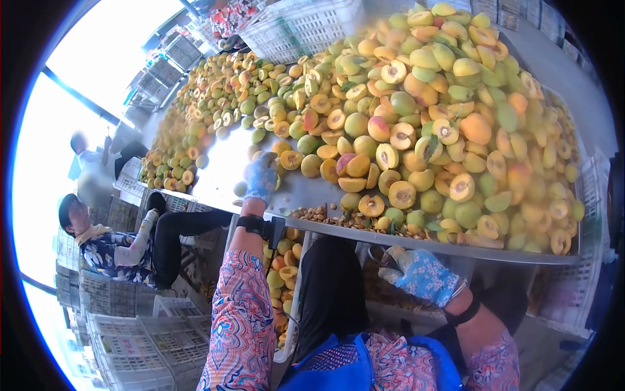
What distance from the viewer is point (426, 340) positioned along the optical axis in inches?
8.87

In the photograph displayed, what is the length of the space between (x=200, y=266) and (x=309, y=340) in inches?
43.06

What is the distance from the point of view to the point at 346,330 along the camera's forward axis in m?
0.389

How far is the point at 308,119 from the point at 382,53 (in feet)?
0.866

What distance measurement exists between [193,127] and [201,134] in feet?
0.238

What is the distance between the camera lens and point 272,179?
43.4 cm

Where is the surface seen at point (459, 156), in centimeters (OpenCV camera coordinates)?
(27.9, -9.1, 31.6)

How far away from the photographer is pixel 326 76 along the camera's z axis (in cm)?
55.5

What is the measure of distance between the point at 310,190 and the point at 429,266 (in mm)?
350

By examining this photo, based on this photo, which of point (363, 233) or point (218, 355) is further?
point (363, 233)

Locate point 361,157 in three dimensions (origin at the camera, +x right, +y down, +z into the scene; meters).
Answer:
(0.095, -0.099, 0.432)

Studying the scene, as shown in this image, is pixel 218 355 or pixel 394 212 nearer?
pixel 218 355

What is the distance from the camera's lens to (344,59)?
0.448m

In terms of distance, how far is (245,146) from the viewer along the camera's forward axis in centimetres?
70.6

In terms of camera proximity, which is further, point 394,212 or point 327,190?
point 327,190

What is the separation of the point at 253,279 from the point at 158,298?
109.1cm

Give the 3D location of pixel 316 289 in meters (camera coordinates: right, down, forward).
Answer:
(-0.005, 0.195, 0.420)

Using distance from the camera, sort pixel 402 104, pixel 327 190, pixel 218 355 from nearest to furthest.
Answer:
pixel 218 355
pixel 402 104
pixel 327 190

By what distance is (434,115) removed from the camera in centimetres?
34.7

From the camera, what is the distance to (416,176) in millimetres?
385

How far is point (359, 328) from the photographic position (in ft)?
1.312

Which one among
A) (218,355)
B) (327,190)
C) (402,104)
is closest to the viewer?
(218,355)

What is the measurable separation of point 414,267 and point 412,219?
0.125 meters
